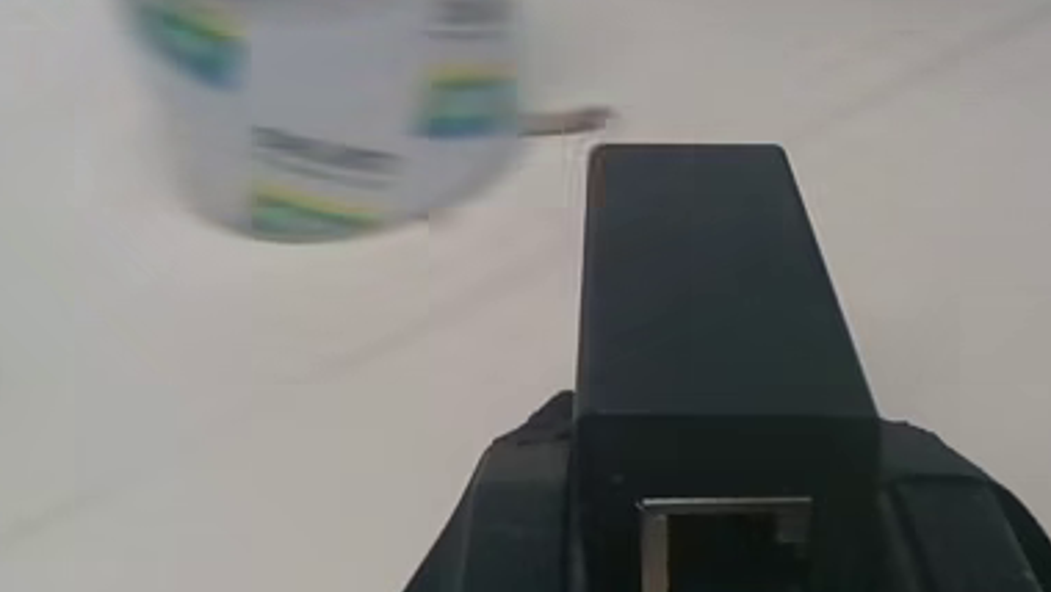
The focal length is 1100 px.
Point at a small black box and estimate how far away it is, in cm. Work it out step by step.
Position in the image: (726, 410)
Opposite edges: (582, 542), (872, 542)
Size in the image = 872 − 582 = 290 px
Physical size ≈ 1.9 cm
Depth = focal length × physical size / size in the image = 1100 × 1.9 / 290 = 7.2 cm
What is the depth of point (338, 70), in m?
0.234
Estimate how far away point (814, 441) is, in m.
0.069
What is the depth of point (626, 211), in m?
0.097
